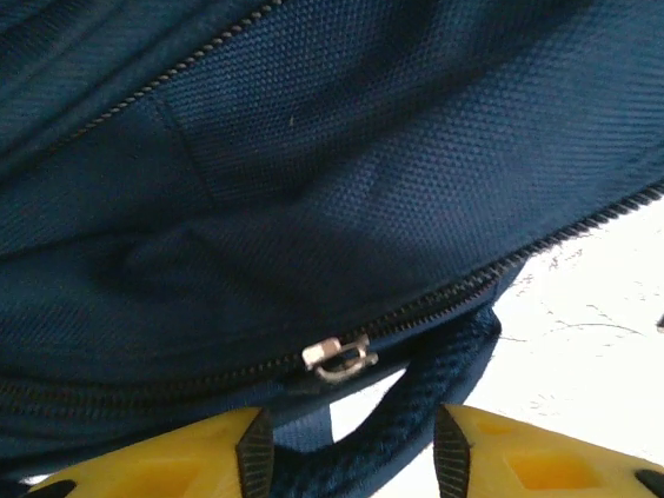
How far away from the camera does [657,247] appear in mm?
294

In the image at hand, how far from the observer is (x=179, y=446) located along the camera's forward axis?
2.88 inches

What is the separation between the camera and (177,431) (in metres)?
0.079

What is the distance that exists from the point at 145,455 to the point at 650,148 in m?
0.106

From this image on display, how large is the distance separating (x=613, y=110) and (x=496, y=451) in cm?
6.4

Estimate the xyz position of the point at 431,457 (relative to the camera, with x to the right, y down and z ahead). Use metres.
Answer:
(0.053, 0.110, 0.238)

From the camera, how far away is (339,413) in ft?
0.732

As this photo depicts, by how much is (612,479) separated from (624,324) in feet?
0.886

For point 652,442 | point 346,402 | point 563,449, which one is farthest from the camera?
point 652,442

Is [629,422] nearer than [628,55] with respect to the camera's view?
No

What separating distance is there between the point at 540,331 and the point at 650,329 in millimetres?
91

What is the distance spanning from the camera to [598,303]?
0.277 metres

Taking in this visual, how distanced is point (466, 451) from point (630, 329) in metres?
0.275

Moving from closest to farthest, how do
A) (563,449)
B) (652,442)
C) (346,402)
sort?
(563,449) < (346,402) < (652,442)

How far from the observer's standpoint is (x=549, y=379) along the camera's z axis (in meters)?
0.264

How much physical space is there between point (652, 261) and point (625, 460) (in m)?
0.285

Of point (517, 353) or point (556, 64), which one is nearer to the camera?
point (556, 64)

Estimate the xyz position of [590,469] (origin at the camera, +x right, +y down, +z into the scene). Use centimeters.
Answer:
(3.7, 3.1, 6.3)

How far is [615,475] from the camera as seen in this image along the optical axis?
0.060 m

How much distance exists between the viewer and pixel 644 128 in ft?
0.278

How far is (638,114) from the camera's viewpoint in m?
0.083

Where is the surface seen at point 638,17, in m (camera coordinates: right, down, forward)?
(0.050, -0.038, 0.073)
